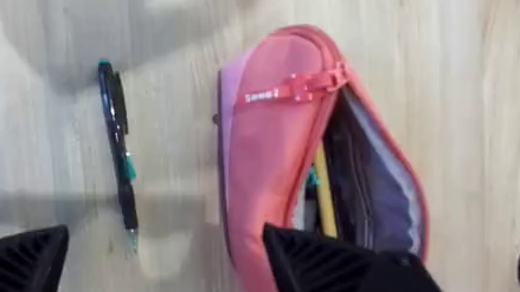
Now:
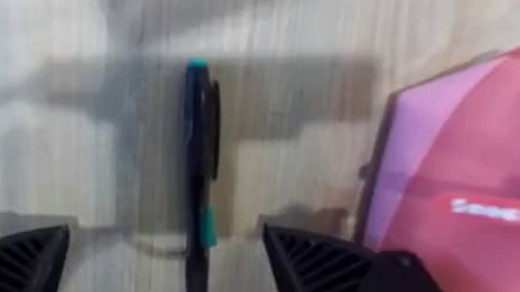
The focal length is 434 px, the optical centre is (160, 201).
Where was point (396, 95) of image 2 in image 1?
[221, 71]
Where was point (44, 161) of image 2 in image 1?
[14, 137]
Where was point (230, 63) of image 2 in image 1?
[124, 58]
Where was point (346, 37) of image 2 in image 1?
[186, 42]
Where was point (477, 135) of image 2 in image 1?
[257, 73]
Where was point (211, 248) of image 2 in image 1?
[133, 180]
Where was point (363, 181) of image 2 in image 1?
[216, 124]
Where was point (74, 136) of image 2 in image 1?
[32, 118]
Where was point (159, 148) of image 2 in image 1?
[89, 118]
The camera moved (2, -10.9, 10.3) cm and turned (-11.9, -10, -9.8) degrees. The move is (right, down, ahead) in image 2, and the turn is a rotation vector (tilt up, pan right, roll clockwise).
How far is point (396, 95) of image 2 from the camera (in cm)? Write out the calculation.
In image 1: (221, 71)
Lens distortion: small
Without the rotation = (221, 71) rotated by (11.9, 10, 9.8) degrees = (344, -23)
Shift in y = -23 - 95 = -118 px
Pixels from centre = -23 - 201 = -224 px
Depth = (focal length * move down - pixels from centre * move ahead) / shift = (434 * (-10.9) - (-224) * 10.3) / (-118) = (-4730.6 - (-2307.2)) / (-118) = -2423.4 / (-118) = 20.5 cm
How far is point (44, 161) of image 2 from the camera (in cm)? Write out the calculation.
In image 1: (14, 137)
Lens distortion: small
Without the rotation = (14, 137) rotated by (11.9, 10, 9.8) degrees = (109, 27)
Shift in y = 27 - 161 = -134 px
Pixels from centre = 27 - 201 = -174 px
Depth = (focal length * move down - pixels from centre * move ahead) / shift = (434 * (-10.9) - (-174) * 10.3) / (-134) = (-4730.6 - (-1792.2)) / (-134) = -2938.4 / (-134) = 21.9 cm
